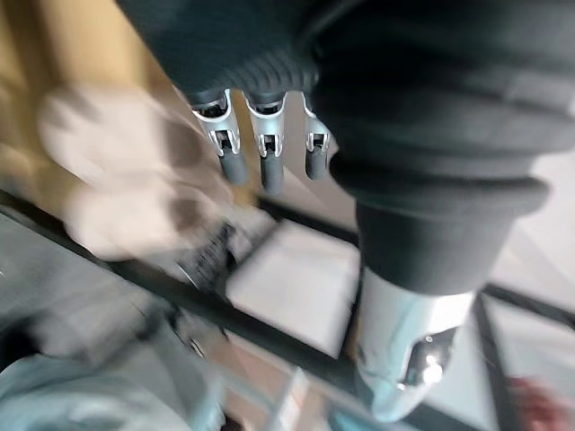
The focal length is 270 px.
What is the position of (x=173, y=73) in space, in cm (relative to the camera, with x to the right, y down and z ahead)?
(-3.4, -4.2, 7.6)

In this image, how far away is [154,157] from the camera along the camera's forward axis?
0.328 meters

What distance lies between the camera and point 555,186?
0.370 metres

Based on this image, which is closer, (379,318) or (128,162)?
(379,318)

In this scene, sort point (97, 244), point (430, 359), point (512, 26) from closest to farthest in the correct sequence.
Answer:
1. point (512, 26)
2. point (430, 359)
3. point (97, 244)

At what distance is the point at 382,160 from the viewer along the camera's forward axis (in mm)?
51

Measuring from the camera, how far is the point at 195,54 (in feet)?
0.221

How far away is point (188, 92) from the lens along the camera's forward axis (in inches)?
3.47

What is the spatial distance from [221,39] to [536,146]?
0.214 ft

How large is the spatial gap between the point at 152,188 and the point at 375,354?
34.2cm

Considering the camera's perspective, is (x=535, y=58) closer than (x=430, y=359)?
Yes

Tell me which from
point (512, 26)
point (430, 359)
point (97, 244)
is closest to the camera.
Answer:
point (512, 26)

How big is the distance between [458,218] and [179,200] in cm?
38.6

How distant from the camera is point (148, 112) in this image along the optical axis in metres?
0.306

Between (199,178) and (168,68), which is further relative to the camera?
(199,178)

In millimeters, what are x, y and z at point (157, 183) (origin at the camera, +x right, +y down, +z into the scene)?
(-173, -50, 344)

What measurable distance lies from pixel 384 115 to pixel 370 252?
1.19 inches

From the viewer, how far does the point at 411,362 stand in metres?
0.065

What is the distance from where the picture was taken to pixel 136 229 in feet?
1.104

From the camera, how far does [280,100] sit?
101 millimetres

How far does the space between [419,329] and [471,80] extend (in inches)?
1.93

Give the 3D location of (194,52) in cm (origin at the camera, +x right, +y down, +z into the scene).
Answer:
(-2.5, -4.2, 6.7)

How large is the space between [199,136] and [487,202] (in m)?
0.369
